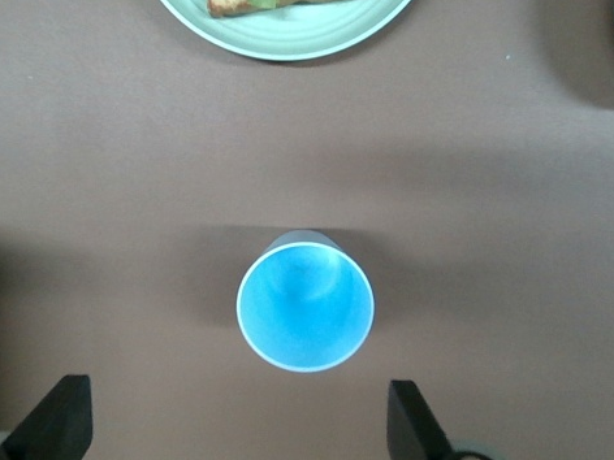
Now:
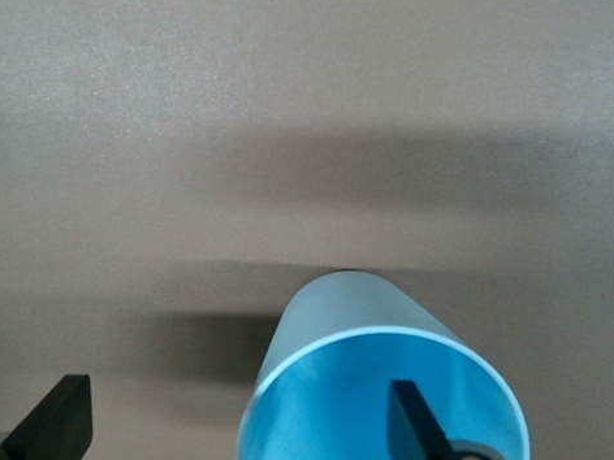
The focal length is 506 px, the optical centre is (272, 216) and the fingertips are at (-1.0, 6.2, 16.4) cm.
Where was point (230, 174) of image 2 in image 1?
[233, 175]
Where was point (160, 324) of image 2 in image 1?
[193, 265]
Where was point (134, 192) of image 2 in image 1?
[178, 186]
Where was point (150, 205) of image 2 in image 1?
[187, 193]
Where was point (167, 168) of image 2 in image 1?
[197, 172]
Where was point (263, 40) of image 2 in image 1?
[250, 100]
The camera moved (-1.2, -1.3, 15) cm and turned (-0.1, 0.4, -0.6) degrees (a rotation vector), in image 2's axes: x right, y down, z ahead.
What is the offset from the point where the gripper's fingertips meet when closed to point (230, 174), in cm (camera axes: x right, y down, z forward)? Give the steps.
Match in image 1: (233, 175)
Lens distortion: small
With the camera's turn undone = (233, 175) rotated by (0.1, -0.4, 0.6) degrees = (230, 174)
Disparity in x = 230 - 230 = 0 px, too small to triangulate
Depth ≈ 20.3 cm
Right of the camera = (x - centre x) · depth / focal length = (230 - 272) · 20.3 / 506 = -1.7 cm
Down from the camera = (y - centre y) · depth / focal length = (174 - 216) · 20.3 / 506 = -1.7 cm
Offset = (right, down, depth) - fingertips = (-1.7, -1.7, 20.3) - (-1.0, 6.2, 16.4) = (-0.7, -7.9, 3.9) cm
Between the fingers? no
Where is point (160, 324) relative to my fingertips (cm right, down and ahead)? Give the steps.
Match in image 1: (193, 265)
Lens distortion: small
With the camera's turn undone = (193, 265) rotated by (0.1, -0.4, 0.6) degrees = (189, 263)
Disparity in y = 263 - 324 = -61 px
Pixels from centre = 263 - 216 = 47 px
Depth = (focal length · move down - pixels from centre · move ahead) / disparity = (506 · (-1.3) - 47 · 15) / (-61) = (-657.8 - 705) / (-61) = -1362.8 / (-61) = 22.3 cm
Right of the camera = (x - centre x) · depth / focal length = (160 - 272) · 22.3 / 506 = -4.9 cm
Down from the camera = (y - centre y) · depth / focal length = (324 - 216) · 22.3 / 506 = 4.8 cm
Offset = (right, down, depth) - fingertips = (-4.9, 4.8, 22.3) - (-1.0, 6.2, 16.4) = (-3.9, -1.4, 5.9) cm
Between the fingers? no
